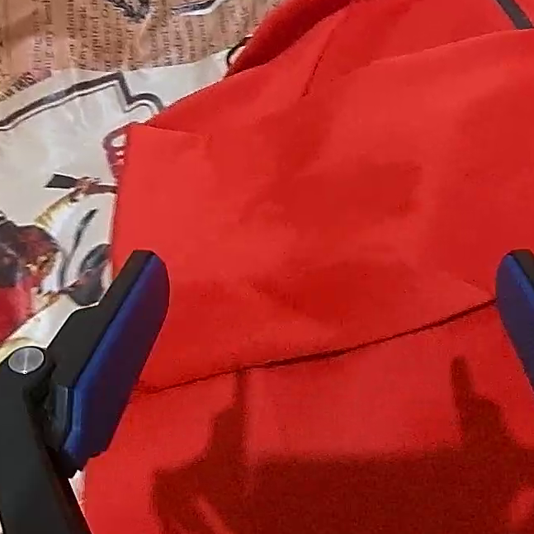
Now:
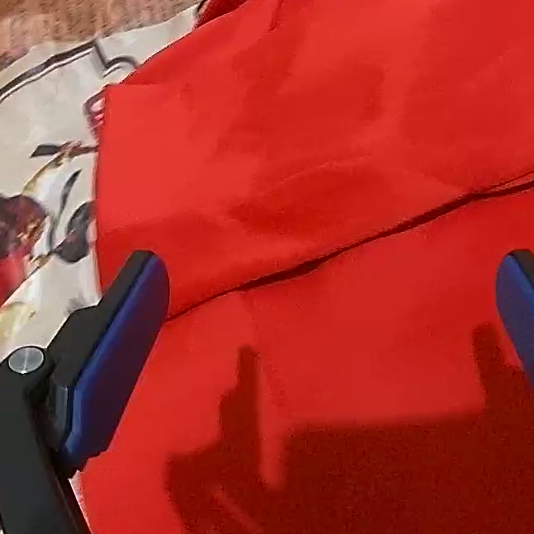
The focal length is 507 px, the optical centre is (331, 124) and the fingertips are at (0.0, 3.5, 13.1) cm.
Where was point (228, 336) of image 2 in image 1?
[231, 382]
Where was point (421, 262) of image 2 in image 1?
[440, 358]
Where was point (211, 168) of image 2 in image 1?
[232, 234]
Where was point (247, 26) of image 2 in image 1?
[279, 85]
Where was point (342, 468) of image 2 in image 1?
[334, 508]
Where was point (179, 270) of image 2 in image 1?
[194, 335]
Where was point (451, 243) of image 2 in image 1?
[472, 343]
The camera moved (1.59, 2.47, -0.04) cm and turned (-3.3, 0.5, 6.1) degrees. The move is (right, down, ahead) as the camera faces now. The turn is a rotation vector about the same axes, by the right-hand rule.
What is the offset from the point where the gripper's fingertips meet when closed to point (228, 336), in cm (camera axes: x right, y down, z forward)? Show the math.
In image 1: (231, 382)
Lens distortion: too large to triangulate
Estimated depth ≈ 19.1 cm
Right of the camera ≈ -4.2 cm
Down from the camera ≈ 8.7 cm
From the fingertips = (right, down, depth) - fingertips = (-4.2, 8.7, 19.1) - (0.0, 3.5, 13.1) = (-4.2, 5.2, 6.0) cm
Between the fingers? no
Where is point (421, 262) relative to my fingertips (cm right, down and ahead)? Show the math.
In image 1: (440, 358)
Lens distortion: too large to triangulate
Estimated depth ≈ 18.5 cm
Right of the camera ≈ 3.4 cm
Down from the camera ≈ 5.2 cm
From the fingertips = (right, down, depth) - fingertips = (3.4, 5.2, 18.5) - (0.0, 3.5, 13.1) = (3.4, 1.7, 5.4) cm
Between the fingers? no
